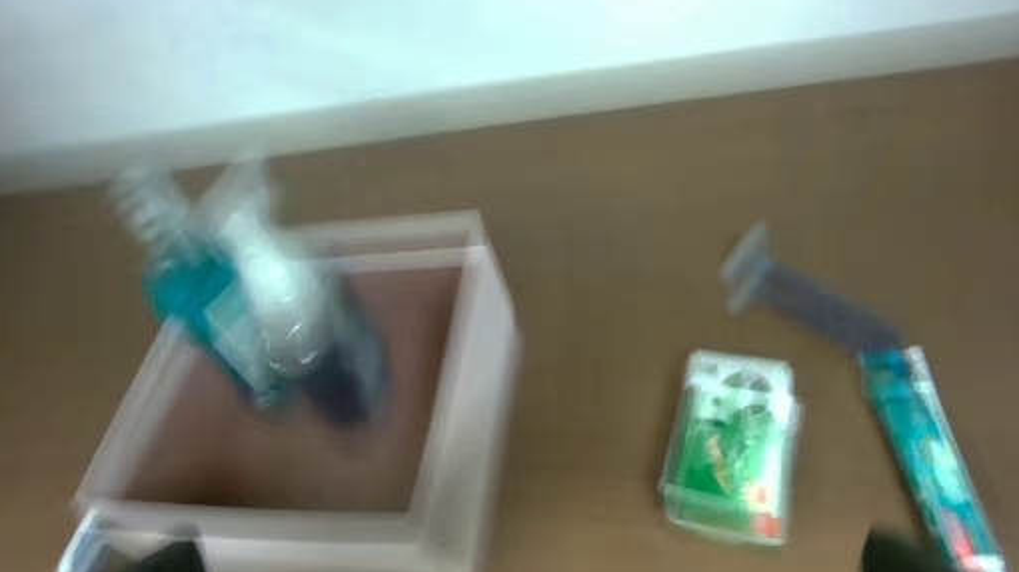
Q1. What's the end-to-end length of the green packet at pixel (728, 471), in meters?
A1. 0.10 meters

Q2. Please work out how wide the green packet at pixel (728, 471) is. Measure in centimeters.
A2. 6 centimeters

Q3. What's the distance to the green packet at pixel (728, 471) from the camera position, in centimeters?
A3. 33 centimeters

